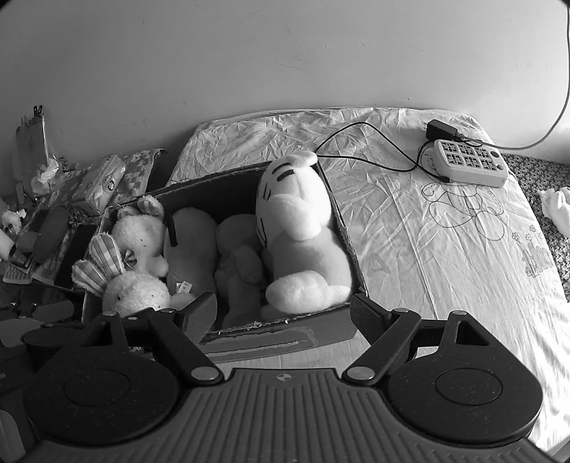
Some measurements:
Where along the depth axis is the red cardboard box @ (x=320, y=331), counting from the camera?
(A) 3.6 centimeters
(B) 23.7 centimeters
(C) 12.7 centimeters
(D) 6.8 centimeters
(B)
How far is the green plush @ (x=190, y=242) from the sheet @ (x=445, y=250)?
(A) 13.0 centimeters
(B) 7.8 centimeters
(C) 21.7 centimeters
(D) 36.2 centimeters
(D)
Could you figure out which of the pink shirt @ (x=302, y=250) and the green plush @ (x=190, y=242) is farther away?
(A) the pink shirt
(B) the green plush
(B)
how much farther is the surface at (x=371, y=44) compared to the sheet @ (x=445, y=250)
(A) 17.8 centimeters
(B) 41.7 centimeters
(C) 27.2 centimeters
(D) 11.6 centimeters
(D)
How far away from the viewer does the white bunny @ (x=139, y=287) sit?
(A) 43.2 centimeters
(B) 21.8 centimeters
(B)
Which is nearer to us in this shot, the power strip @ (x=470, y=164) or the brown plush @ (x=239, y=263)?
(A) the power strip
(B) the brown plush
(B)
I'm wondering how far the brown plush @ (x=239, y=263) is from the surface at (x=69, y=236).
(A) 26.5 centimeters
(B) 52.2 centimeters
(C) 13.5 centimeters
(B)
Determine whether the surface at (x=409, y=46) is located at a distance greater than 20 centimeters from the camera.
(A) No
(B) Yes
(B)
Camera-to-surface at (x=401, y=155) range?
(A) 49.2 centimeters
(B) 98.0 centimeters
(A)
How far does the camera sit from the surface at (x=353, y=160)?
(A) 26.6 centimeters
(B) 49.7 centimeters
(B)
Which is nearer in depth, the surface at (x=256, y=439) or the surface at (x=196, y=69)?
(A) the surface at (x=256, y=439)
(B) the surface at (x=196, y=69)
(A)
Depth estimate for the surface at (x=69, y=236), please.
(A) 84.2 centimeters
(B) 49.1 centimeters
(B)
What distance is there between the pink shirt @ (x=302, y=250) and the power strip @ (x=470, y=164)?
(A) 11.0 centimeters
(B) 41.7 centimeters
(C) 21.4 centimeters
(B)
